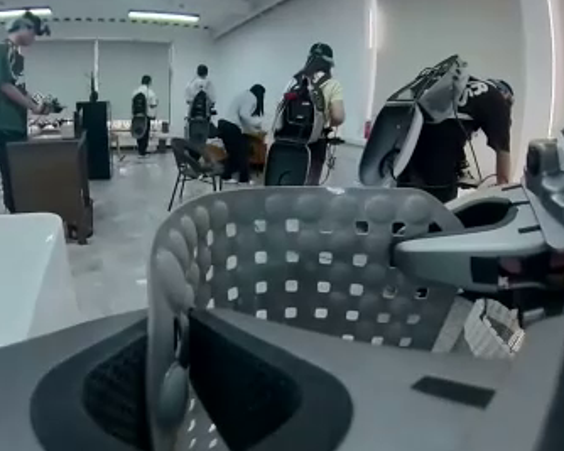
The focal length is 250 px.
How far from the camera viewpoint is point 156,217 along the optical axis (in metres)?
2.053

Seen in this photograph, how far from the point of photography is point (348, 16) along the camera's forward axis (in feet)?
8.639

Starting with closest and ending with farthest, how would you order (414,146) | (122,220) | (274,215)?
(274,215)
(414,146)
(122,220)

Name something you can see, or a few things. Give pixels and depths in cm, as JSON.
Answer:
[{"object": "mat", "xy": [319, 266], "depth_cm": 19.7}]

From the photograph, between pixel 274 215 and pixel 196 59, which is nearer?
pixel 274 215

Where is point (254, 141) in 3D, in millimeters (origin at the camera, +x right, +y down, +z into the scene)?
(-349, -1182, 3505)

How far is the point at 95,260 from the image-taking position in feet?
4.290

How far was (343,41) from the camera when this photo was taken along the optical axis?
281.1cm

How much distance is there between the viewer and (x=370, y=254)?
0.648 feet

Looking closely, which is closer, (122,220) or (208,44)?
(122,220)

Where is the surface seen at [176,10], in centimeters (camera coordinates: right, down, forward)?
(-145.0, -352.6, 304.9)

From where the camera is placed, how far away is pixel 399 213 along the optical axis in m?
0.191

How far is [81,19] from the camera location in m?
2.594

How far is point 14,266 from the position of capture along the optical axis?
40.5cm

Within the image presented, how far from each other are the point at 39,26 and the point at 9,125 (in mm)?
827

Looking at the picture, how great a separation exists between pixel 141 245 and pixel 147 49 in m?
4.164

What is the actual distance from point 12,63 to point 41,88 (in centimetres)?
336.0

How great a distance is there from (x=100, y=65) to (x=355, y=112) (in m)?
4.307
